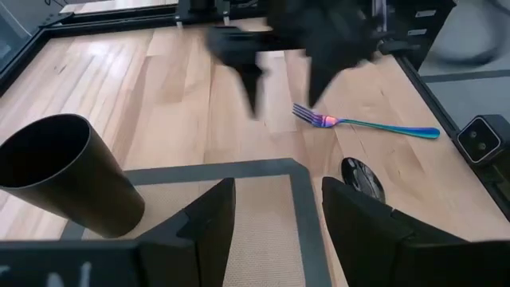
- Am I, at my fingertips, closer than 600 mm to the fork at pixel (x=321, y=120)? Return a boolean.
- True
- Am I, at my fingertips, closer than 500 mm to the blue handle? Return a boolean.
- True
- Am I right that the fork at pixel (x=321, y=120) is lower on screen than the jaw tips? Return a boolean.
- False
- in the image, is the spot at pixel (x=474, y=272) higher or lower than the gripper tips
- Lower
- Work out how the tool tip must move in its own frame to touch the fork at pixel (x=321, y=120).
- 83 mm to the right, 39 mm down, 273 mm forward
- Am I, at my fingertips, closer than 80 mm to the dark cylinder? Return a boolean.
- False
